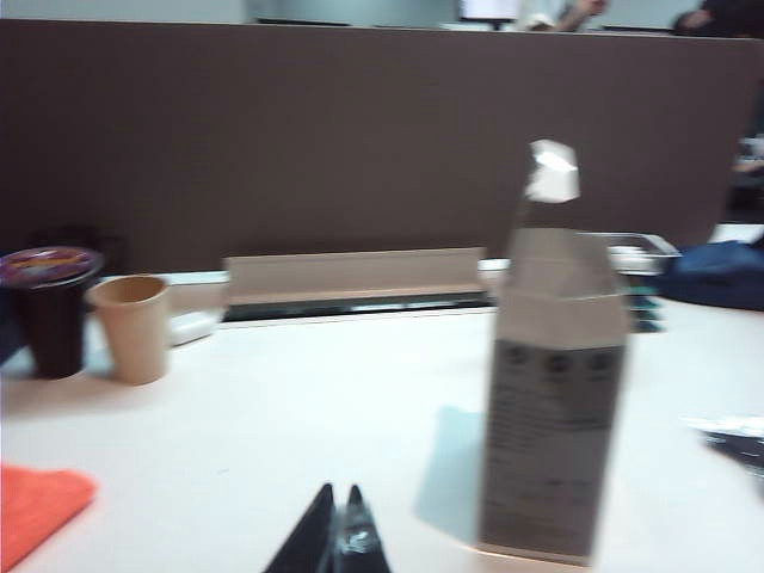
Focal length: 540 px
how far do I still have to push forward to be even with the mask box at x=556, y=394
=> 18 centimetres
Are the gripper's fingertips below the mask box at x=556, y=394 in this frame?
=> yes
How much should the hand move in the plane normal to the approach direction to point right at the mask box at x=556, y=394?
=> 10 centimetres to the right, then 12 centimetres down
